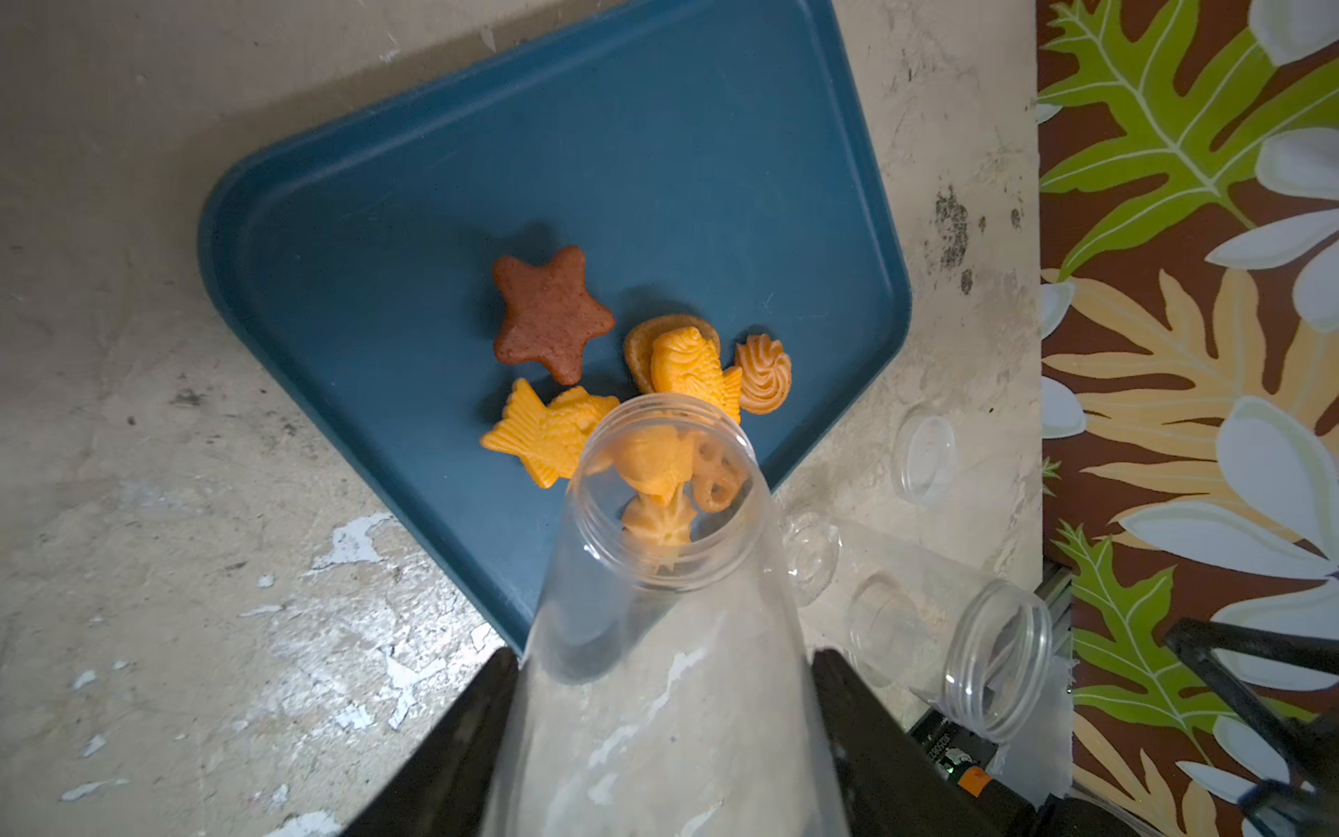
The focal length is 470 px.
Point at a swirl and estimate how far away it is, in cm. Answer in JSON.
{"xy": [764, 361], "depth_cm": 24.6}
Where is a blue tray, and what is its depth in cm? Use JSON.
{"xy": [662, 137], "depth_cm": 21.8}
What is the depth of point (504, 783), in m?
0.064
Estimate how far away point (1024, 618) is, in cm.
20.6
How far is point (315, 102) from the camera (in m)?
0.153
